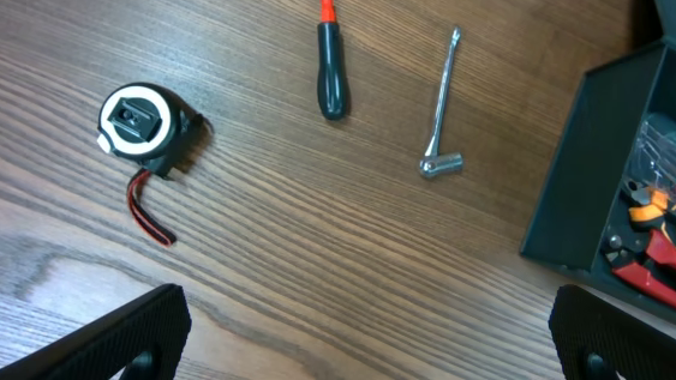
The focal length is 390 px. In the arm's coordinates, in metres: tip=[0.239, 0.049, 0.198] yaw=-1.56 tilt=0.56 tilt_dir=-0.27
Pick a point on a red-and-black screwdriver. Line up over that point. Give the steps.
Red-and-black screwdriver: pixel (333, 84)
Going straight down, the gripper lands at: (324, 229)
Gap right in the image ≈ 0.003 m
Gap up in the image ≈ 0.110 m
Image right, in the arm's axes = (cos(yaw), sin(yaw)) = (cos(-1.56), sin(-1.56)) = (0.011, -1.000)
Image up, in the arm's axes = (-sin(yaw), cos(yaw)) = (1.000, 0.011)
Move = gap right · image right + gap up · image up = 0.003 · (0.011, -1.000) + 0.110 · (1.000, 0.011) = (0.110, -0.002) m
Goal = tip + move = (0.239, 0.049) + (0.110, -0.002) = (0.349, 0.047) m
Distance to move = √(0.110² + (-0.002)²) = 0.110 m
Already lined up (within 0.02 m)? 0.110 ≥ 0.02, so no
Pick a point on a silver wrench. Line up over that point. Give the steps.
Silver wrench: pixel (437, 164)
Going straight down, the gripper lands at: (324, 229)
Gap right in the image ≈ 0.089 m
Gap up in the image ≈ 0.051 m
Image right, in the arm's axes = (cos(yaw), sin(yaw)) = (cos(-1.56), sin(-1.56)) = (0.011, -1.000)
Image up, in the arm's axes = (-sin(yaw), cos(yaw)) = (1.000, 0.011)
Move = gap right · image right + gap up · image up = 0.089 · (0.011, -1.000) + 0.051 · (1.000, 0.011) = (0.052, -0.088) m
Goal = tip + move = (0.239, 0.049) + (0.052, -0.088) = (0.291, -0.039) m
Distance to move = √(0.052² + (-0.088)²) = 0.102 m
Already lined up (within 0.02 m)? 0.102 ≥ 0.02, so no
